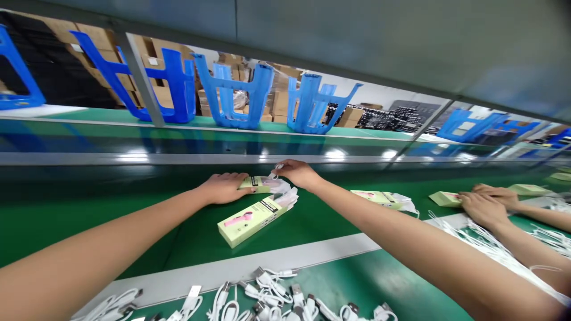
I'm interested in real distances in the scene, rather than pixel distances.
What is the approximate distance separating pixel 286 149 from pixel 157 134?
87.3 centimetres

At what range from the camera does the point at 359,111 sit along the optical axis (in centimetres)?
459.6

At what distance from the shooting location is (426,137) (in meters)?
1.559

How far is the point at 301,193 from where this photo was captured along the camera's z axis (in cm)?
40.3

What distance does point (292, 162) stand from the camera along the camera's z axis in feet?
1.158

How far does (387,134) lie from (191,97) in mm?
1854

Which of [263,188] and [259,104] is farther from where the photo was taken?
[259,104]

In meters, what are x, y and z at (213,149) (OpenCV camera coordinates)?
(-0.508, -0.108, 1.055)

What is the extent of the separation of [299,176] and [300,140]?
83.4 cm

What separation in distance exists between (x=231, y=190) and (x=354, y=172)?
1.632 meters

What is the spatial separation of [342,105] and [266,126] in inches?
21.92

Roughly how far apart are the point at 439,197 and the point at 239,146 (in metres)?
1.117

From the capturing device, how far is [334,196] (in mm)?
255

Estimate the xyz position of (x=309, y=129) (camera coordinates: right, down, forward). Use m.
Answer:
(0.209, -0.310, 1.053)

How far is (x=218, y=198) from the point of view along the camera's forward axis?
0.285 m

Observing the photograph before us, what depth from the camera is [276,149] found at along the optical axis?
121.2 cm

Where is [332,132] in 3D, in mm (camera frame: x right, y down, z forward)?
(554, -402, 1523)

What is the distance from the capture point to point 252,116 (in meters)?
0.868

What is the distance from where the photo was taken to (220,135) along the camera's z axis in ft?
3.200
